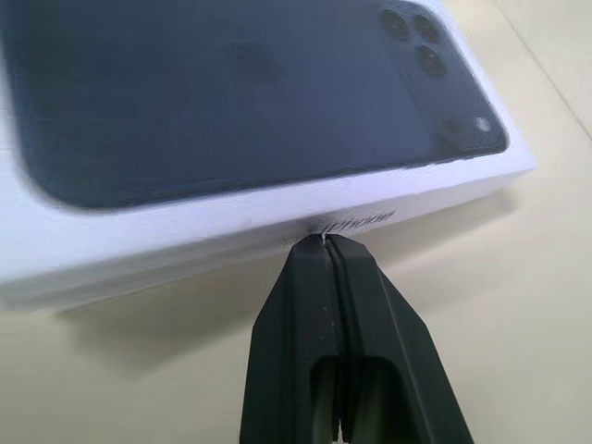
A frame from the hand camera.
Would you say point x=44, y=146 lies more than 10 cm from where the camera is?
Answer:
nope
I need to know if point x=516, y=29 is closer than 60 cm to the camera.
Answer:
yep
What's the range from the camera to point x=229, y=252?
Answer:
9.0 cm
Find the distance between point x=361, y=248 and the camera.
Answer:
8.0 cm
